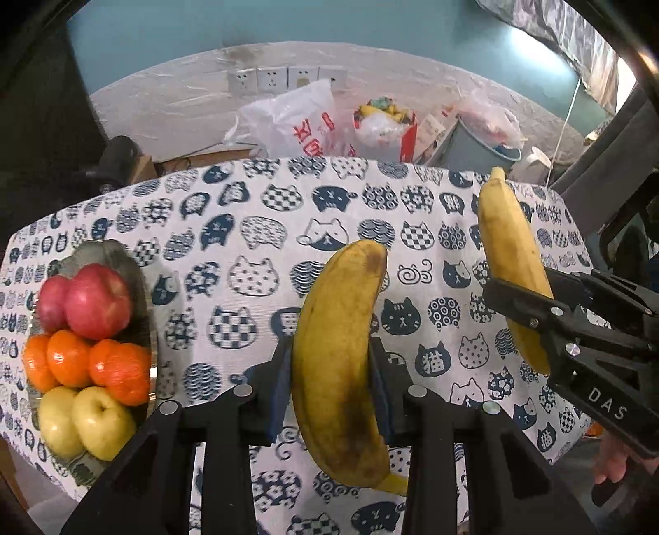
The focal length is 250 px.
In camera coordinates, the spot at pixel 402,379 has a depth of 0.09 metres.
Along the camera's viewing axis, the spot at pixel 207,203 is 0.23 metres out.
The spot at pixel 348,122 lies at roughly 0.62 metres from the camera.
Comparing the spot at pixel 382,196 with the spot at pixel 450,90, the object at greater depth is the spot at pixel 450,90.
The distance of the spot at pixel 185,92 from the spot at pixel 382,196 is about 0.71 metres.
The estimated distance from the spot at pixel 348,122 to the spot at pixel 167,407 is 0.74 metres.
